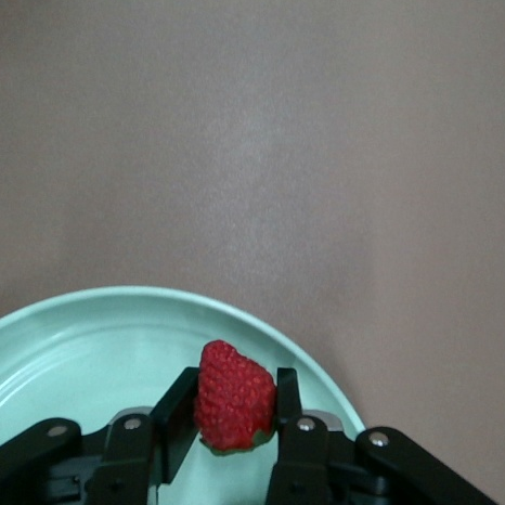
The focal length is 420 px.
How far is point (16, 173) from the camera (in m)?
0.193
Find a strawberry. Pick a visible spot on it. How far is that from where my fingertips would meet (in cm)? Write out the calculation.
Where the fingertips would meet: pixel (237, 408), depth ≈ 16.4 cm
Strawberry: pixel (233, 397), depth ≈ 13.2 cm
Ahead = object depth − fingertip depth = 13.2 − 16.4 = -3.2 cm
Right of the fingertips ≈ 0.1 cm
Down from the fingertips ≈ -1.6 cm
Total distance = √(ahead² + right² + down²) = √((-3.2)² + 0.1² + (-1.6)²) = 3.6 cm
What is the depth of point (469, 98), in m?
0.216
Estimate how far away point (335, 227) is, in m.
0.199
